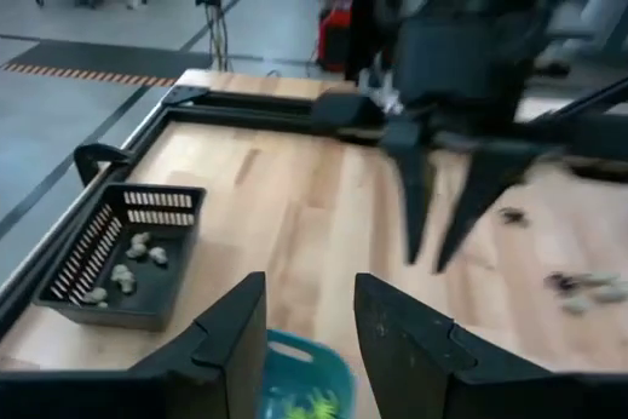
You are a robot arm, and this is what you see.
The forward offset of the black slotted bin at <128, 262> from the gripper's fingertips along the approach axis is 27.0 centimeters.
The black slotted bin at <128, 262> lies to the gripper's left.
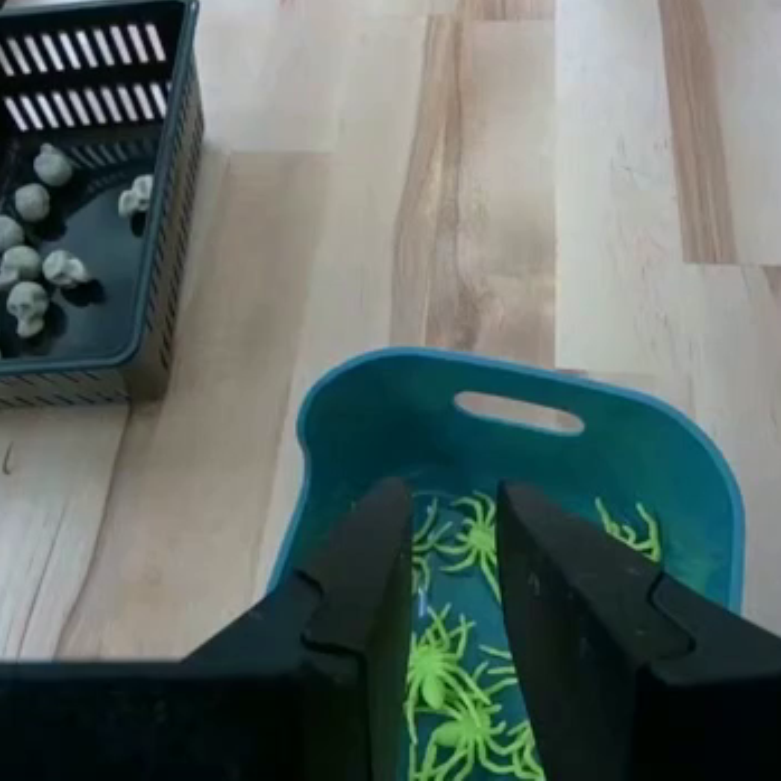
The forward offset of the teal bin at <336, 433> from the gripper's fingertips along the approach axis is 7.8 centimeters.
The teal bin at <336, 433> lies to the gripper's left.
